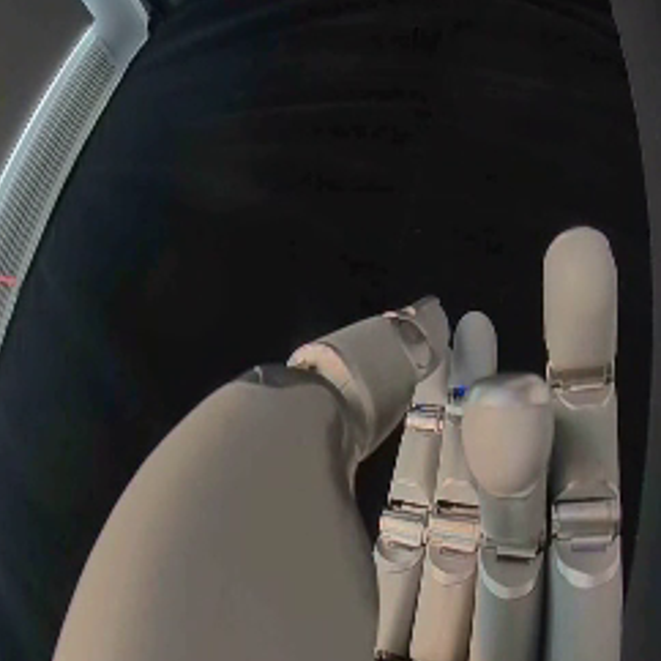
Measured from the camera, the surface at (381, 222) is 675 millimeters away.
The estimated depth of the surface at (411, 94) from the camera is 770 millimeters.
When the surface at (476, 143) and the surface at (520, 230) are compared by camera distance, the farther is the surface at (476, 143).
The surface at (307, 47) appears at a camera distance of 945 millimeters.
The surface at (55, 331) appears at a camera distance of 927 millimeters.
